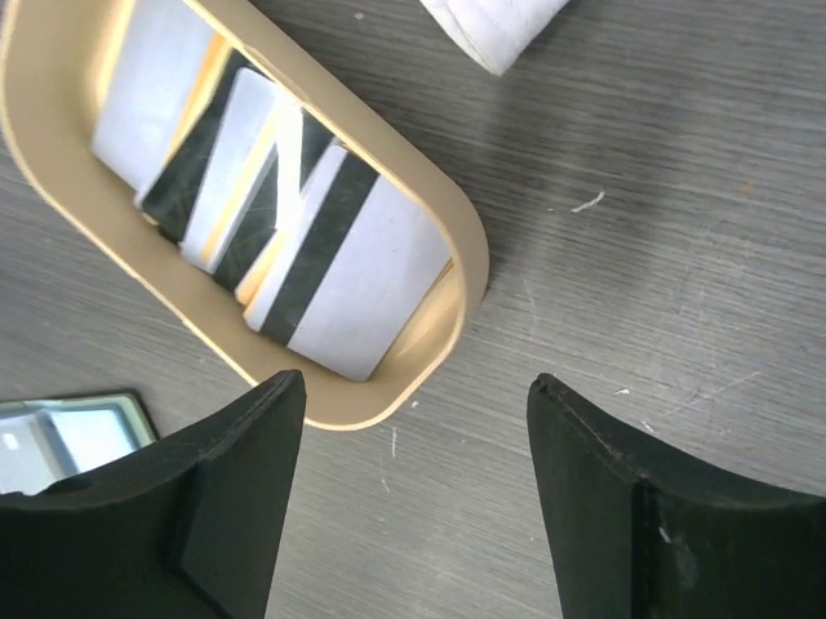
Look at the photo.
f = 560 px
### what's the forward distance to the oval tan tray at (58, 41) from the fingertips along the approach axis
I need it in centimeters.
I'd say 12.7 centimeters.

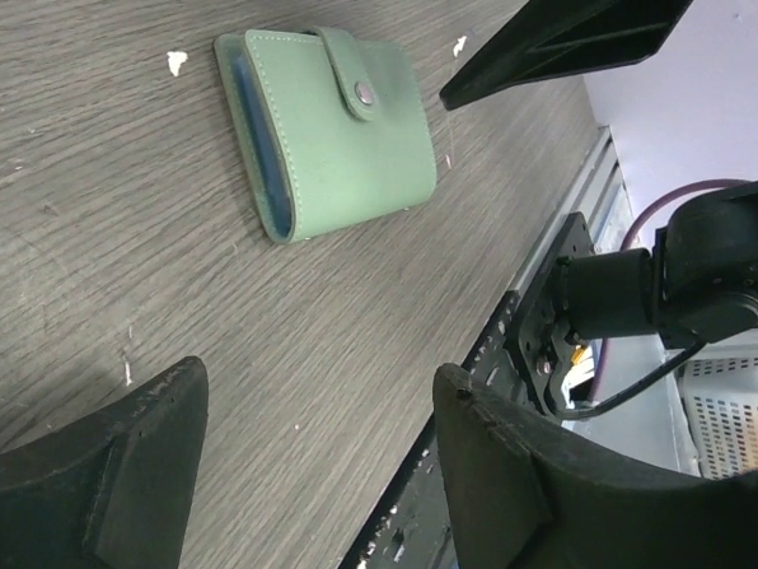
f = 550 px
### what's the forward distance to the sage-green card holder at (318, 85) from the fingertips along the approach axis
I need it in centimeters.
I'd say 11.6 centimeters.

